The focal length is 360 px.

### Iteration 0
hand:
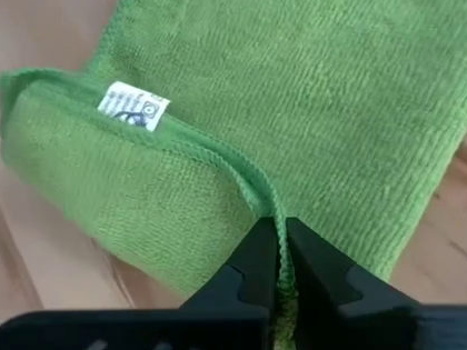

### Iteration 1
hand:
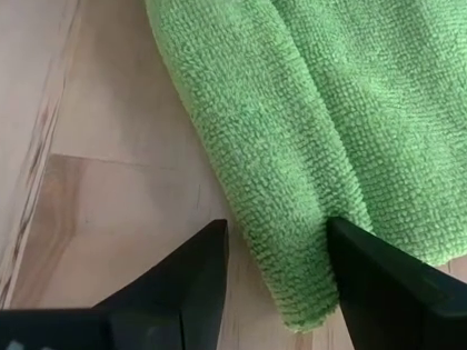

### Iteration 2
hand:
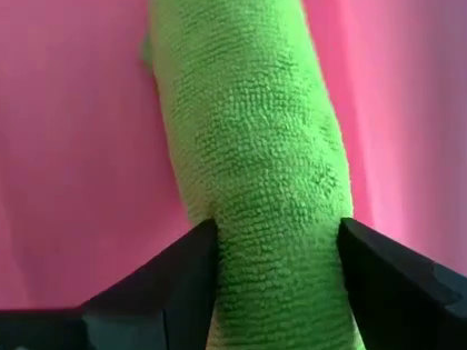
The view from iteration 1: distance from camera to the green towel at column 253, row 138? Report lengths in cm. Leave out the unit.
11.1

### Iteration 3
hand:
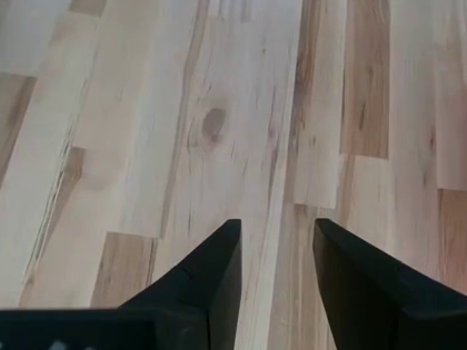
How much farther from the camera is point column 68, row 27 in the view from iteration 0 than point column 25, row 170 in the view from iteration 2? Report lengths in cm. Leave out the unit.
5.0
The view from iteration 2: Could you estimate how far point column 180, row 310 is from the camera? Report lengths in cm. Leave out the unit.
6.6
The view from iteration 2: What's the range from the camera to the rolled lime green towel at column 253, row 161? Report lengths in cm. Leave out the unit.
9.9
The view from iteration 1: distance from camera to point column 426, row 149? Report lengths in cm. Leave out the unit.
11.7
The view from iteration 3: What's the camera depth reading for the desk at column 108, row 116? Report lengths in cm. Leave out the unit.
30.4
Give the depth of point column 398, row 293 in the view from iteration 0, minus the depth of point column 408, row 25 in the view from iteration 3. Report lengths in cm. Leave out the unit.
-28.6
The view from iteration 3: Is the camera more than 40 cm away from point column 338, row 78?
no
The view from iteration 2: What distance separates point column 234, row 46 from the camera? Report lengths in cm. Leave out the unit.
10.8
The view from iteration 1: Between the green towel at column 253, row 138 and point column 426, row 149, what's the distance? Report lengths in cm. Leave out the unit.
5.9
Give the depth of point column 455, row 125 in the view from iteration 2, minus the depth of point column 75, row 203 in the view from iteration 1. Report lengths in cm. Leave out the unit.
11.1
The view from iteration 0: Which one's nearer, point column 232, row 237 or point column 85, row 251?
point column 232, row 237
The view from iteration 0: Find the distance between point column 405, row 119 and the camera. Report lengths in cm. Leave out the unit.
11.2
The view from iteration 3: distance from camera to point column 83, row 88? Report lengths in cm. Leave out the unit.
31.0
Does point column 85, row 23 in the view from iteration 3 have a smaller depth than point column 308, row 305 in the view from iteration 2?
no
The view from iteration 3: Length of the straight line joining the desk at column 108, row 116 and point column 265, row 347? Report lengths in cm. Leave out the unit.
22.0
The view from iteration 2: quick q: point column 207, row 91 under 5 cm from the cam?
no
